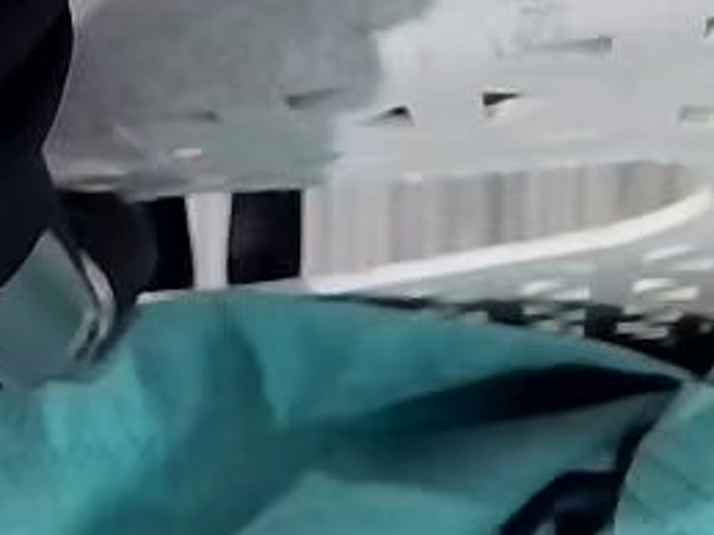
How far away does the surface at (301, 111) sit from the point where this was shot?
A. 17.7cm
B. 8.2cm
B
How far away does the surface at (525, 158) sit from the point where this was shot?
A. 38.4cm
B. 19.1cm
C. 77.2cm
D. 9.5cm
D
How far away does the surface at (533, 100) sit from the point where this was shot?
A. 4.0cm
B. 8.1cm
B
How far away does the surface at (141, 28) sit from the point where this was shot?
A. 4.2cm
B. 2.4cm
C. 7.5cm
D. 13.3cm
C
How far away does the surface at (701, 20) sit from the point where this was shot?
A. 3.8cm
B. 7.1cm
B
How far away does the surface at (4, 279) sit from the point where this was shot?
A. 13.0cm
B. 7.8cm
B
